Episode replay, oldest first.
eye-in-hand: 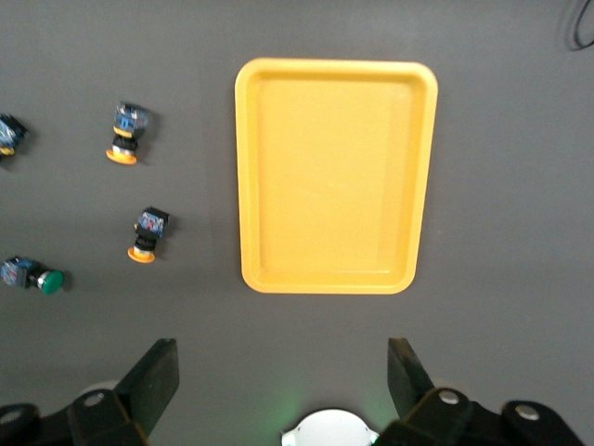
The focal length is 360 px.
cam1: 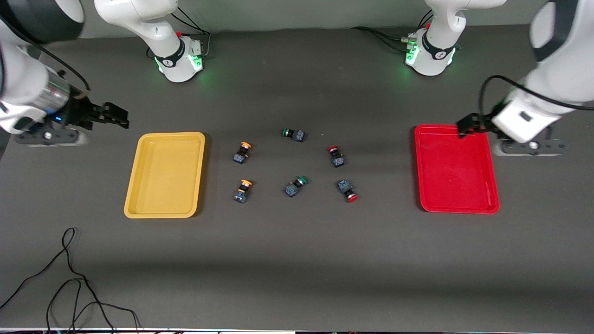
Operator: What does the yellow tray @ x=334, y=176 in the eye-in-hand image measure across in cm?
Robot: 26.7 cm
